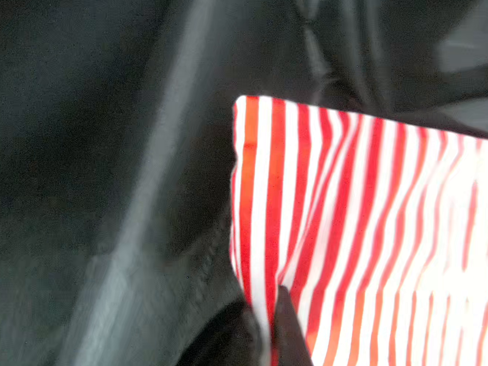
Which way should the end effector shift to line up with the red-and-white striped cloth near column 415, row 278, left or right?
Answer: right
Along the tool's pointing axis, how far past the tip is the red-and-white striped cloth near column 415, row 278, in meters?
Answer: 0.02
